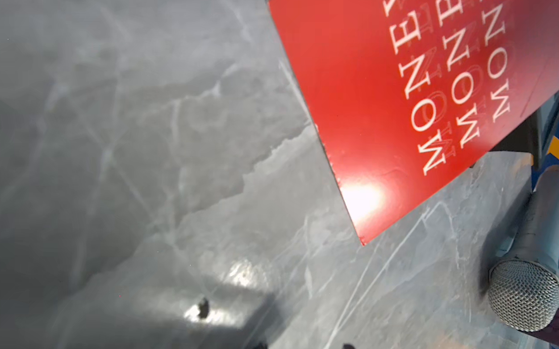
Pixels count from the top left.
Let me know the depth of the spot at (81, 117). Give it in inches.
Estimated at 2.6 in.
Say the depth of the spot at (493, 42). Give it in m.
Roughly 0.128 m from the viewpoint.
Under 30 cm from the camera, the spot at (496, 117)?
yes
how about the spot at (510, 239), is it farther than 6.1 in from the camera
yes
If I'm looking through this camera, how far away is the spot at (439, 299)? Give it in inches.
Looks like 7.0 in.
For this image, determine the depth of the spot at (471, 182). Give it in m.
Close to 0.198 m.
